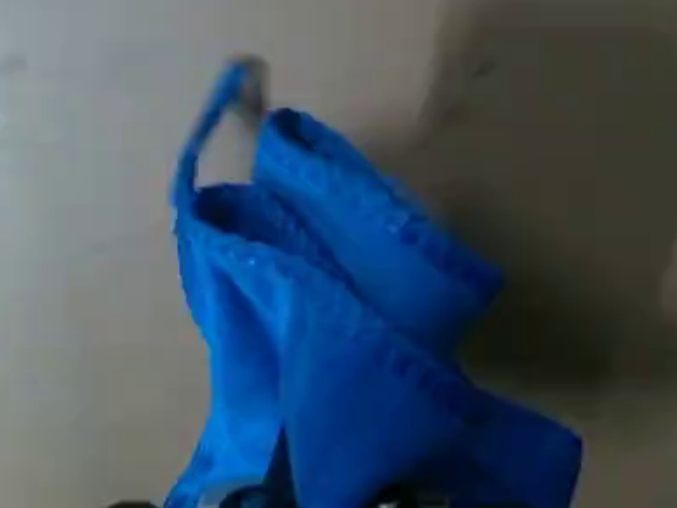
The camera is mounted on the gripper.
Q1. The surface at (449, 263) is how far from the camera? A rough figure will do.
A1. The camera is 13 centimeters from the surface at (449, 263).

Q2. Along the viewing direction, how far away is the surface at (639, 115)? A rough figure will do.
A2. About 17 centimeters from the camera.

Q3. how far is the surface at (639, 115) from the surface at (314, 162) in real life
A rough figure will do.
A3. My estimate is 9 centimeters.

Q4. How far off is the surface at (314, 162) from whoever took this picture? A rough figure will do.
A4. Close to 13 centimeters.

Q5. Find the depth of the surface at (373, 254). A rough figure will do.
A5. Maybe 13 centimeters.

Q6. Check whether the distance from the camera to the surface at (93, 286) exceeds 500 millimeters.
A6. No.

